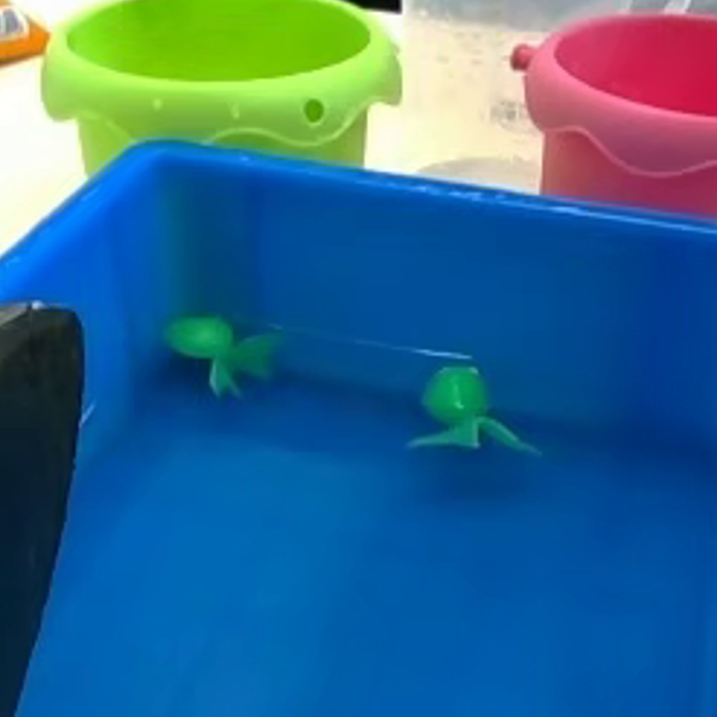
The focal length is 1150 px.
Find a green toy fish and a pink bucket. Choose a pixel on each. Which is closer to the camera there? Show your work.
Green toy fish: pixel (456, 403), depth ≈ 31.8 cm
Pink bucket: pixel (715, 85), depth ≈ 40.7 cm
Compare the depths: 31.8 < 40.7
Answer: green toy fish
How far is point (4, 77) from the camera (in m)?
0.58
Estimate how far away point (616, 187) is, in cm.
34.0
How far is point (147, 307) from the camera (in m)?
0.33
